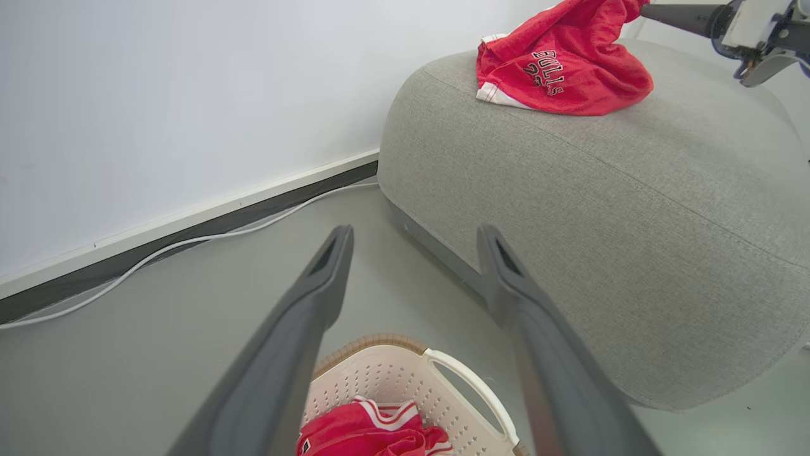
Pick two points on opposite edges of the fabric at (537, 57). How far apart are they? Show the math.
Real size ≈ 16.7 cm
Endpoints: (478, 57), (635, 57)
Apparent size = 635 − 478 = 157 px
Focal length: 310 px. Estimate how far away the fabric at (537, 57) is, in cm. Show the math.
Distance = focal length × real size / apparent size = 310 × 16.7 / 157 = 33.0 cm
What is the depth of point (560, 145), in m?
0.31
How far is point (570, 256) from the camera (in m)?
0.32
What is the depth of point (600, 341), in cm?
32.2
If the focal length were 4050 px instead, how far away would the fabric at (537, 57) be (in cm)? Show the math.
Distance = focal length × real size / apparent size = 4050 × 16.7 / 157 = 430.8 cm
